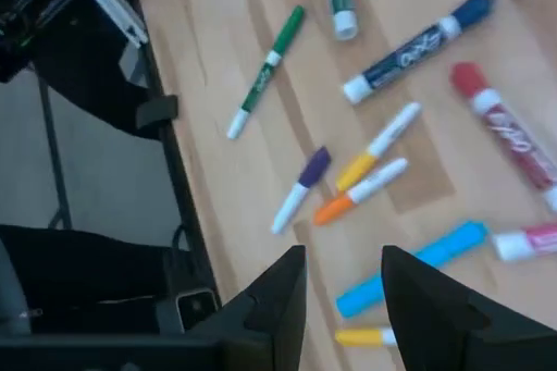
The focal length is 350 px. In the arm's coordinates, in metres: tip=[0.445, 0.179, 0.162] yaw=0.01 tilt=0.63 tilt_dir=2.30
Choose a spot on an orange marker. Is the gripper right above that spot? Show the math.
Orange marker: pixel (385, 174)
Going straight down, the gripper lands at: (423, 242)
Gap right in the image ≈ -0.025 m
Gap up in the image ≈ 0.052 m
Image right, in the arm's axes = (cos(yaw), sin(yaw)) = (cos(0.01), sin(0.01)) = (1.000, 0.010)
Image up, in the arm's axes = (-sin(yaw), cos(yaw)) = (-0.010, 1.000)
Move = gap right * image right + gap up * image up = -0.025 * (1.000, 0.010) + 0.052 * (-0.010, 1.000) = (-0.026, 0.052) m
Goal = tip + move = (0.445, 0.179) + (-0.026, 0.052) = (0.419, 0.231) m
Distance to move = sqrt((-0.026)^2 + 0.052^2) = 0.058 m
Lined up (within 0.02 m)? 0.058 >= 0.02, so no
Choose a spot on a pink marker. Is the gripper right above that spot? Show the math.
Pink marker: pixel (554, 237)
Going straight down, the gripper lands at: (423, 242)
Gap right in the image ≈ 0.081 m
Gap up in the image ≈ 0.004 m
Image right, in the arm's axes = (cos(yaw), sin(yaw)) = (cos(0.01), sin(0.01)) = (1.000, 0.010)
Image up, in the arm's axes = (-sin(yaw), cos(yaw)) = (-0.010, 1.000)
Move = gap right * image right + gap up * image up = 0.081 * (1.000, 0.010) + 0.004 * (-0.010, 1.000) = (0.081, 0.005) m
Goal = tip + move = (0.445, 0.179) + (0.081, 0.005) = (0.526, 0.184) m
Distance to move = sqrt(0.081^2 + 0.005^2) = 0.081 m
Lined up (within 0.02 m)? 0.081 >= 0.02, so no
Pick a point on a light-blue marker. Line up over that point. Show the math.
Light-blue marker: pixel (465, 238)
Going straight down, the gripper lands at: (423, 242)
Gap right in the image ≈ 0.029 m
Gap up in the image ≈ 0.004 m
Image right, in the arm's axes = (cos(yaw), sin(yaw)) = (cos(0.01), sin(0.01)) = (1.000, 0.010)
Image up, in the arm's axes = (-sin(yaw), cos(yaw)) = (-0.010, 1.000)
Move = gap right * image right + gap up * image up = 0.029 * (1.000, 0.010) + 0.004 * (-0.010, 1.000) = (0.029, 0.004) m
Goal = tip + move = (0.445, 0.179) + (0.029, 0.004) = (0.474, 0.183) m
Distance to move = sqrt(0.029^2 + 0.004^2) = 0.029 m
Lined up before the move (within 0.02 m)? 0.029 >= 0.02, so no
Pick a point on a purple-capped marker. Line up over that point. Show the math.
Purple-capped marker: pixel (317, 165)
Going straight down, the gripper lands at: (423, 242)
Gap right in the image ≈ -0.083 m
Gap up in the image ≈ 0.063 m
Image right, in the arm's axes = (cos(yaw), sin(yaw)) = (cos(0.01), sin(0.01)) = (1.000, 0.010)
Image up, in the arm's axes = (-sin(yaw), cos(yaw)) = (-0.010, 1.000)
Move = gap right * image right + gap up * image up = -0.083 * (1.000, 0.010) + 0.063 * (-0.010, 1.000) = (-0.084, 0.062) m
Goal = tip + move = (0.445, 0.179) + (-0.084, 0.062) = (0.361, 0.241) m
Distance to move = sqrt((-0.084)^2 + 0.062^2) = 0.104 m
Lined up before the move (within 0.02 m)? 0.104 >= 0.02, so no
